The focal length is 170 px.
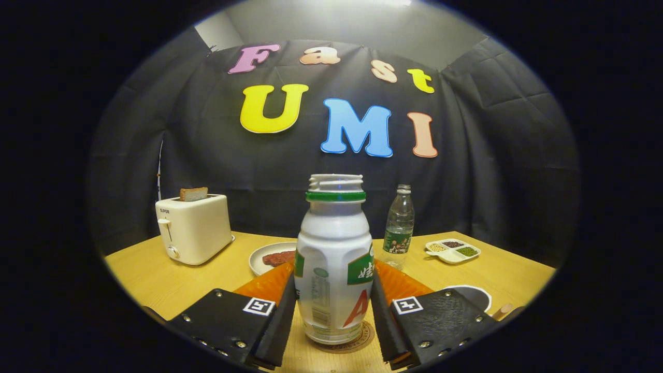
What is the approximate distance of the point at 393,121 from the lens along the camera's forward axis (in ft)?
2.424

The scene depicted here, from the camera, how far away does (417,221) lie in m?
0.764

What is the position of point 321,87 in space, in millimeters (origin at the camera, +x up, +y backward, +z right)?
(593, -682, -70)

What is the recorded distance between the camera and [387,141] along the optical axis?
736 mm

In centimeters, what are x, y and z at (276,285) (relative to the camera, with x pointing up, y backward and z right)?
(-7.1, -9.2, -4.0)

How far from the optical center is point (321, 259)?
9.1 centimetres

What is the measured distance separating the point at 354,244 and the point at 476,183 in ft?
3.174

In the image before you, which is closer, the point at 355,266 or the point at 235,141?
the point at 355,266

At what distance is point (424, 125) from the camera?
756 mm

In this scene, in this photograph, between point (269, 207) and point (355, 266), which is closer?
point (355, 266)

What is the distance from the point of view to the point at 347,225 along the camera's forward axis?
97 millimetres

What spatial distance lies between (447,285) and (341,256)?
29.3 cm

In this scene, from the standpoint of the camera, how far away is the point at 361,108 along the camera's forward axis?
2.345ft

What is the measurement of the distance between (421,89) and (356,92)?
469mm

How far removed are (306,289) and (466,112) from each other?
4.078 ft

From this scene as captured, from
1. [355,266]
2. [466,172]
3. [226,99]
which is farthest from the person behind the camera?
[466,172]

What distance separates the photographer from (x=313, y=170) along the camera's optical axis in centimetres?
68.6
